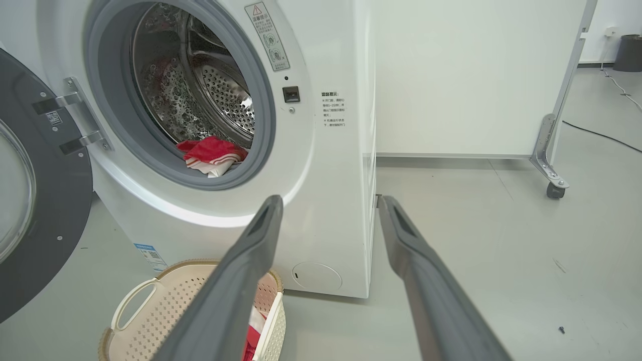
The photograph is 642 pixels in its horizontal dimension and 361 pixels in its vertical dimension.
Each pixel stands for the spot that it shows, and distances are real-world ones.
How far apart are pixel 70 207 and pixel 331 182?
41.0 cm

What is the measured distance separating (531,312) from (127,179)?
81.4 cm

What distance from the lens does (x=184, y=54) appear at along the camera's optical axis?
633 mm

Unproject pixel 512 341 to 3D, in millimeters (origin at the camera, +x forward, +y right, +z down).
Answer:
(420, 343, 289)

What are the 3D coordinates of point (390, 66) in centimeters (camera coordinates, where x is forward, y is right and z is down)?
(75.4, 21.9, -34.3)

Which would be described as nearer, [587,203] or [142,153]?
[142,153]

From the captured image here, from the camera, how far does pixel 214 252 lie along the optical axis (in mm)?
505

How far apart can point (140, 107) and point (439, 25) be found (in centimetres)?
74.5

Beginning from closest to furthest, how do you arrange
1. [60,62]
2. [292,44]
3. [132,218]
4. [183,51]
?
[292,44]
[60,62]
[132,218]
[183,51]

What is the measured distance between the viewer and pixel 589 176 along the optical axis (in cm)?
77.7

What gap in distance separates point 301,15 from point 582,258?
0.77 m

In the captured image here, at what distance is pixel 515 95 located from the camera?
71.2cm

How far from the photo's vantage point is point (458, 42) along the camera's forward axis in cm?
67.2

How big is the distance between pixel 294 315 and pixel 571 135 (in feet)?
4.34

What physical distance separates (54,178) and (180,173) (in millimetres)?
171

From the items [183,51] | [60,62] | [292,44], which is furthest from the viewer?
[183,51]

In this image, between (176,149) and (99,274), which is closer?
(176,149)

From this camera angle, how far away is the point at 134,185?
463mm

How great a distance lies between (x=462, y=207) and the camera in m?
0.73

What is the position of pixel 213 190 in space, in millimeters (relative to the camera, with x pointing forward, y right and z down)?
(436, -185, 20)

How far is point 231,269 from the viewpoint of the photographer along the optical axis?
0.07 metres

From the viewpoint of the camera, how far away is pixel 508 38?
2.089ft

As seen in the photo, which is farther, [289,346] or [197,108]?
[197,108]
